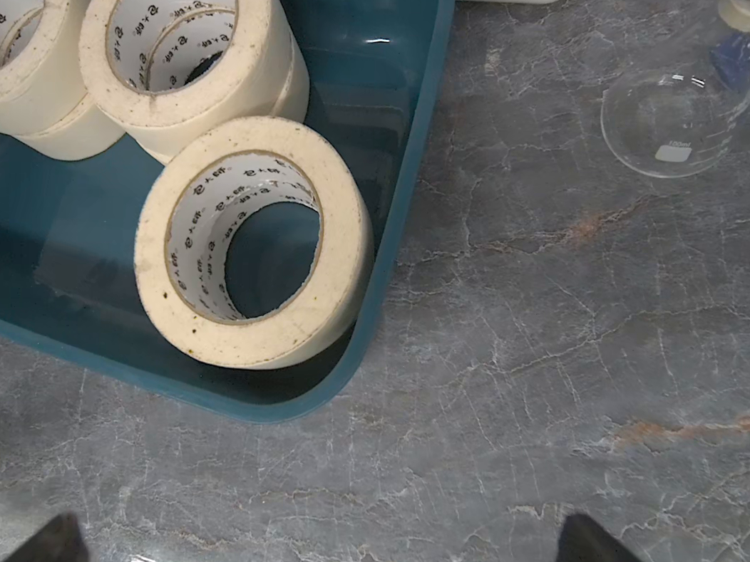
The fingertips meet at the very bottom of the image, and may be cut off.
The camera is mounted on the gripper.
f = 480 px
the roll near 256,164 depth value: 24.7 cm
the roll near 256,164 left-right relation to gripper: left
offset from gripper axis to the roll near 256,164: 3.2 cm left / 2.3 cm up
